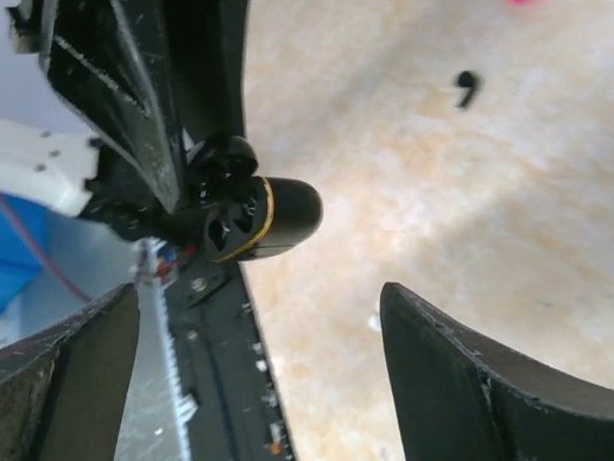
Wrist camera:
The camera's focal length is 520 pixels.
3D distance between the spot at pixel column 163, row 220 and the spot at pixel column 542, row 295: 14.4 inches
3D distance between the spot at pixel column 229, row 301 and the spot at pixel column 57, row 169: 8.1 inches
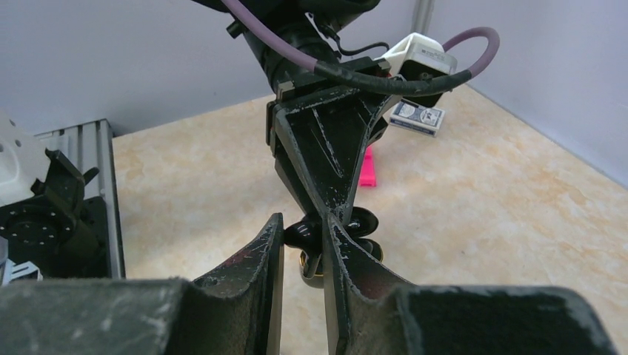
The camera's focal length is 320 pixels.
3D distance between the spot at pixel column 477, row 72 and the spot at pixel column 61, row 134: 26.7 inches
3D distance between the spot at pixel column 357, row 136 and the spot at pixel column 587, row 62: 20.6 inches
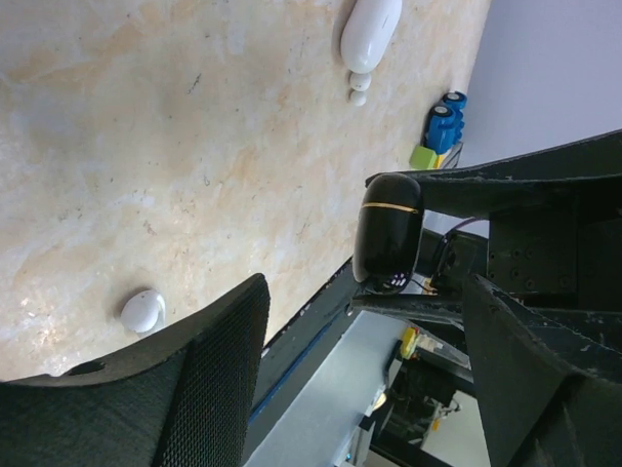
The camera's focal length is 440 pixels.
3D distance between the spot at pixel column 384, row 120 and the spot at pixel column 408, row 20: 3.6 inches
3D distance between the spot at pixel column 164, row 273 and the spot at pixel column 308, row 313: 8.5 inches
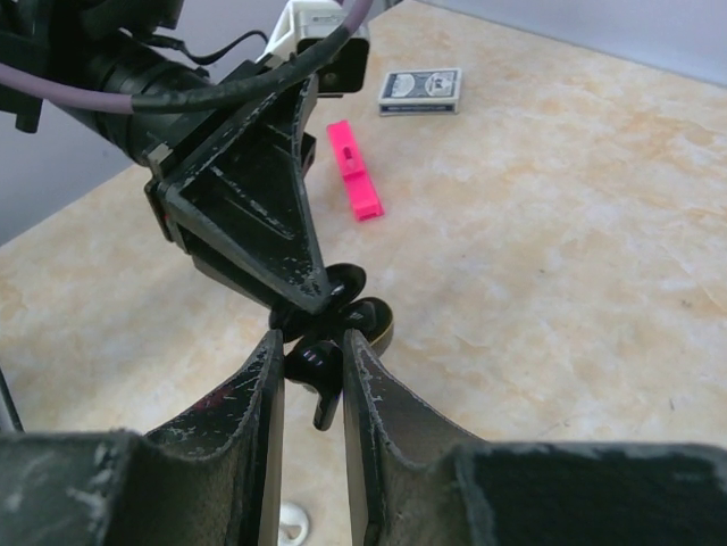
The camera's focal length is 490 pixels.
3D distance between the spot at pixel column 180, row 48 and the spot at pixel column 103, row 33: 1.5 inches
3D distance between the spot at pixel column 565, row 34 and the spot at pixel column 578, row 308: 16.5 inches
